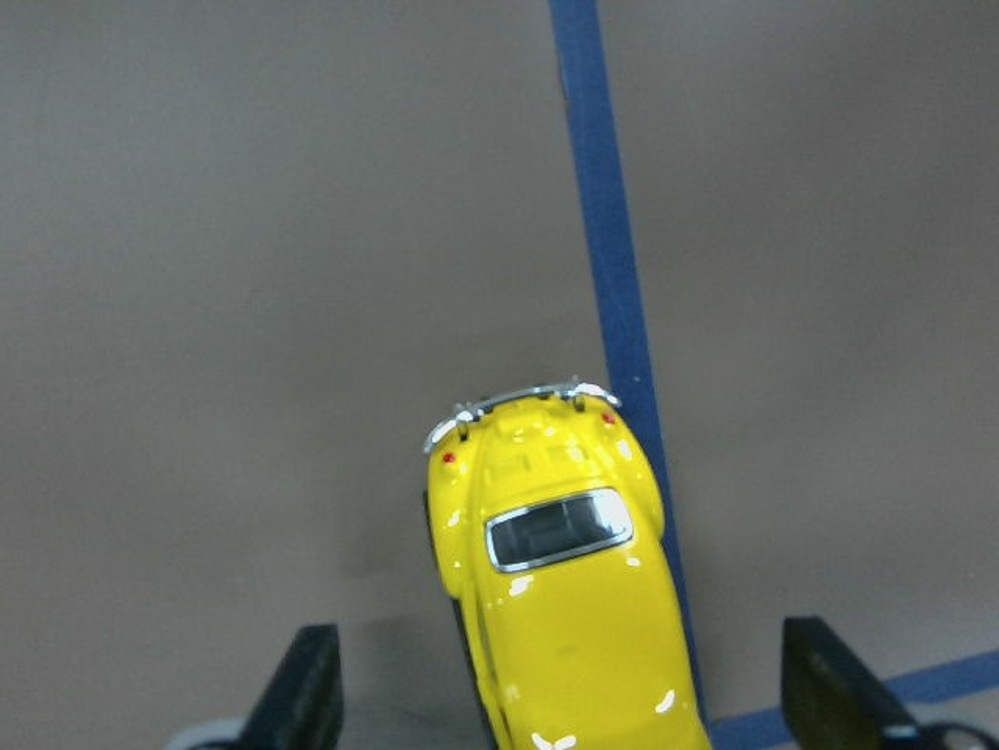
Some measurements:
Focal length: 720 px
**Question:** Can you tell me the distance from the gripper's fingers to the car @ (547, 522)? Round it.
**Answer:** About 4 cm.

